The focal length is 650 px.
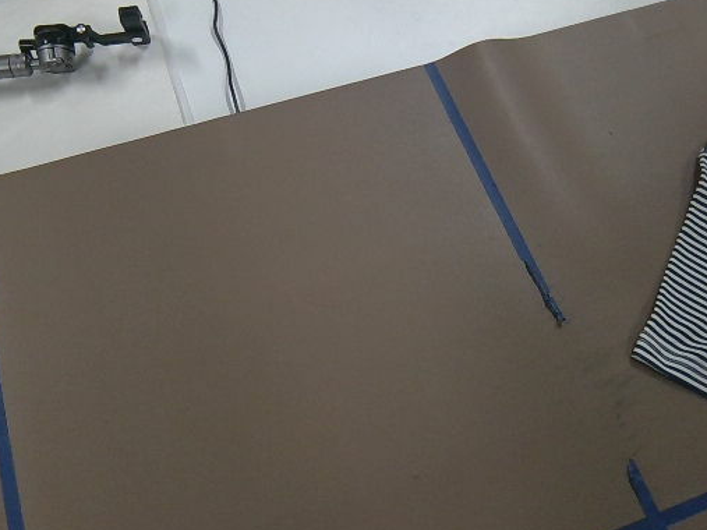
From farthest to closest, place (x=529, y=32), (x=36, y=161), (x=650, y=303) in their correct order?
(x=529, y=32) → (x=36, y=161) → (x=650, y=303)

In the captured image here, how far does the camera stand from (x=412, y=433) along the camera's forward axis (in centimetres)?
45.5

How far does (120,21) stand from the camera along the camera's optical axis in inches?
25.16

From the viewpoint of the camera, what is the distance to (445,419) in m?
0.461

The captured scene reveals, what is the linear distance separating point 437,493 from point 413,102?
1.045 feet

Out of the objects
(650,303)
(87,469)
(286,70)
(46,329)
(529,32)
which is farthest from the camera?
(529,32)

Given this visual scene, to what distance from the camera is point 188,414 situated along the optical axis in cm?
44.7

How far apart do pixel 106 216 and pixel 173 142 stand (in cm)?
8.3

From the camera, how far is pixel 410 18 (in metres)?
0.734

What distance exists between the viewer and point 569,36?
0.603 metres

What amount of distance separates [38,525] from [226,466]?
127 mm

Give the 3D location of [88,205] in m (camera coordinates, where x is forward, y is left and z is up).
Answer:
(0.503, 0.209, 0.047)

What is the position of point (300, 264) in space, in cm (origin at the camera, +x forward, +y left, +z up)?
(49.8, 4.1, 0.1)

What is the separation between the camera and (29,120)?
641 millimetres

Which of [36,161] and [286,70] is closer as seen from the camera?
[36,161]

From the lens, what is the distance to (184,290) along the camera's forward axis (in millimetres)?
482

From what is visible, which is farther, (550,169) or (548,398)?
(550,169)

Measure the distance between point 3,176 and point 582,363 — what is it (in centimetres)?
47.0

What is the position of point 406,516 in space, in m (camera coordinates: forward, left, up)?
(0.434, -0.035, -0.168)

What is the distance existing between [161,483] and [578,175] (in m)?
0.402

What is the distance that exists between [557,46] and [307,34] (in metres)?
0.268

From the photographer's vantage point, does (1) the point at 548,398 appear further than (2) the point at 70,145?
No

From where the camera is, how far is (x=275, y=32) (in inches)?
28.02
